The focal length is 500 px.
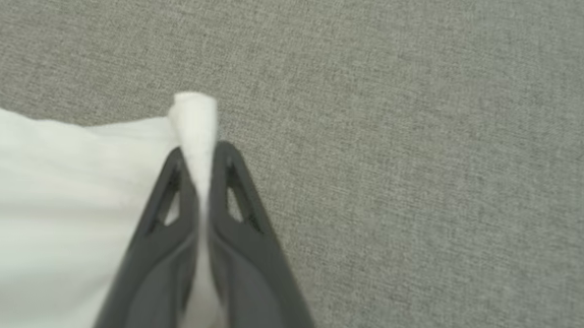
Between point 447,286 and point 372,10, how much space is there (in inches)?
4.88

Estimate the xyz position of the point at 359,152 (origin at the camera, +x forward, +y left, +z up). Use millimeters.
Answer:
(211, -26, 5)

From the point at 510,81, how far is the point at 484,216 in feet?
0.22

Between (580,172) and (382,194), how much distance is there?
83 millimetres

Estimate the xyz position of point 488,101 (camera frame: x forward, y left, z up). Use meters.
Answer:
(0.233, -0.082, 0.027)

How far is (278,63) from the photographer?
0.22 metres

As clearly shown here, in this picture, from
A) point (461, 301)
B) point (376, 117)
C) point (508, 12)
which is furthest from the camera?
point (508, 12)

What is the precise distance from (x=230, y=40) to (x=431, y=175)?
0.10 meters

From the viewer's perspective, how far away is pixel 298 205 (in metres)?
0.20

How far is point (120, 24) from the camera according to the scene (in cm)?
21.2

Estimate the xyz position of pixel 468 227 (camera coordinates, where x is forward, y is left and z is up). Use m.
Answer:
(0.209, -0.065, -0.023)

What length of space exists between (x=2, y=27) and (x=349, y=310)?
18.4 cm

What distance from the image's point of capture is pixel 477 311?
0.651ft

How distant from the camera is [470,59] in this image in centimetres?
24.0

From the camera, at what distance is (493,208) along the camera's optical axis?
0.21 metres

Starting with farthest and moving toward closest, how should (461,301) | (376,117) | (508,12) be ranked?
(508,12), (376,117), (461,301)

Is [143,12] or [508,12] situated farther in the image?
[508,12]

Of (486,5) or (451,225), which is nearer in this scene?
(451,225)

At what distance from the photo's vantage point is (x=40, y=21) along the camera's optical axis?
204 millimetres

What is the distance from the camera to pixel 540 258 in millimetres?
211

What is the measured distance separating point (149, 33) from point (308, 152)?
87 millimetres

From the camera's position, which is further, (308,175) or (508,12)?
(508,12)

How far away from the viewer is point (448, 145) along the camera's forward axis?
0.723 ft
